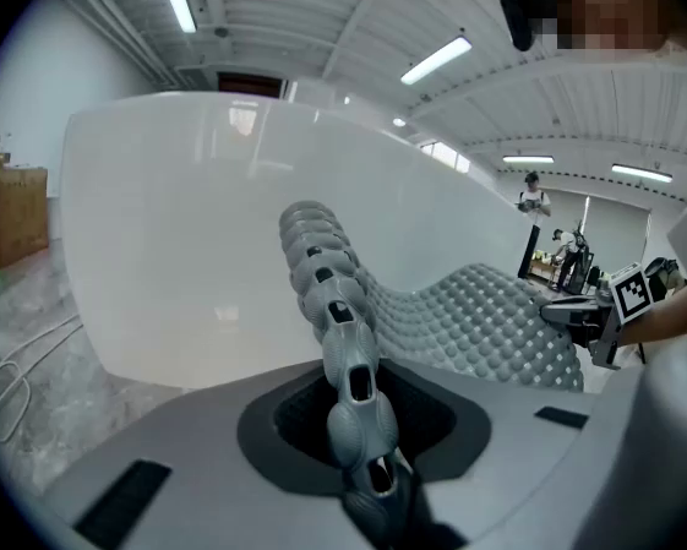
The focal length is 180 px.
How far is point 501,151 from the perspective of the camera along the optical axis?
278.7cm

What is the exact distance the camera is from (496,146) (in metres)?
2.676

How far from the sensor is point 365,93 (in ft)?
7.734

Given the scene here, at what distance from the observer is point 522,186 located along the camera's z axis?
3354 mm
